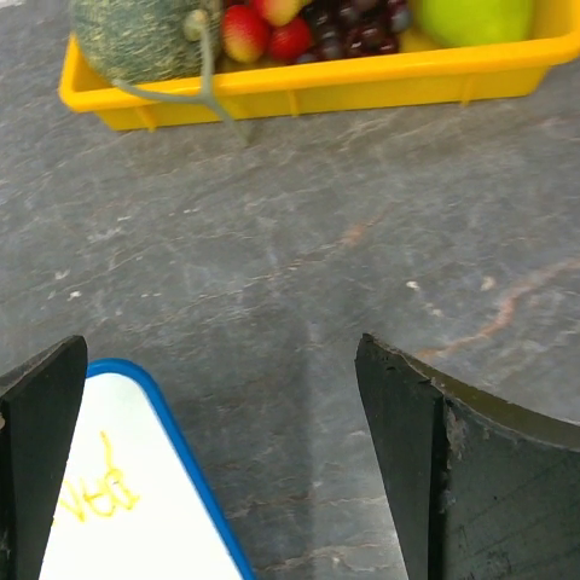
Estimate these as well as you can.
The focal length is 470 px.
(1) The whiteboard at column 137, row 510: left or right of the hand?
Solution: Left.
